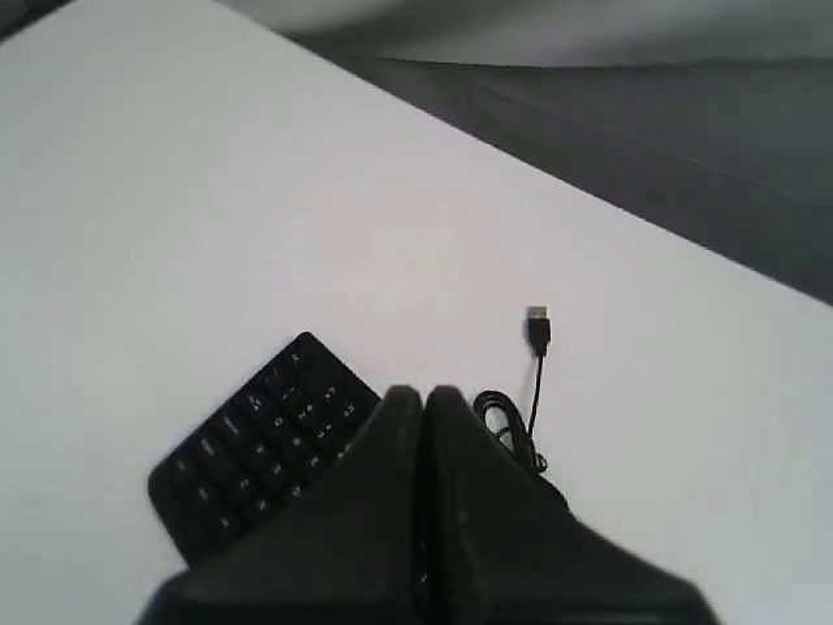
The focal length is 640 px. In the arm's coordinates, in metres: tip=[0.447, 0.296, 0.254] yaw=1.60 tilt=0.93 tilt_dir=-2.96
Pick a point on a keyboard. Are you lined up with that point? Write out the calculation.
Keyboard: at (262, 444)
Going straight down, the gripper lands at: (508, 613)
Offset right in the image ≈ -0.145 m
Offset up in the image ≈ 0.093 m
Image right, in the arm's axes = (cos(yaw), sin(yaw)) = (cos(1.60), sin(1.60)) = (-0.029, 1.000)
Image up, in the arm's axes = (-sin(yaw), cos(yaw)) = (-1.000, -0.029)
Move = offset right × image right + offset up × image up = -0.145 × (-0.029, 1.000) + 0.093 × (-1.000, -0.029) = (-0.089, -0.148) m
Goal = tip + move = (0.447, 0.296) + (-0.089, -0.148) = (0.358, 0.148) m
Length of the move = √((-0.089)² + (-0.148)²) = 0.173 m
Lined up (within 0.02 m)? 0.173 ≥ 0.02, so no
